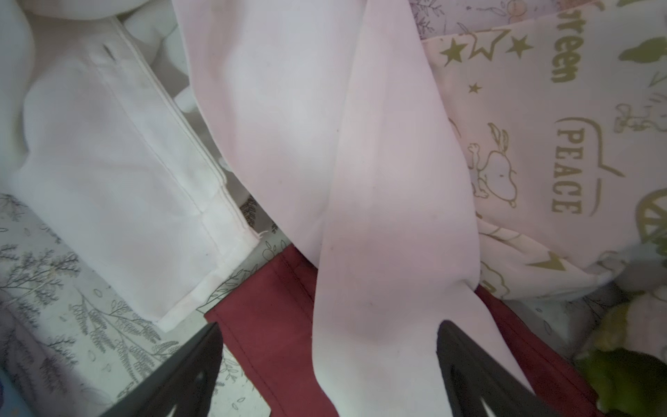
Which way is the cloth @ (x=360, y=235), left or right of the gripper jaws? Right.
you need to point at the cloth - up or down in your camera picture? Up.
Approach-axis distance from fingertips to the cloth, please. Approximately 4.4 centimetres.
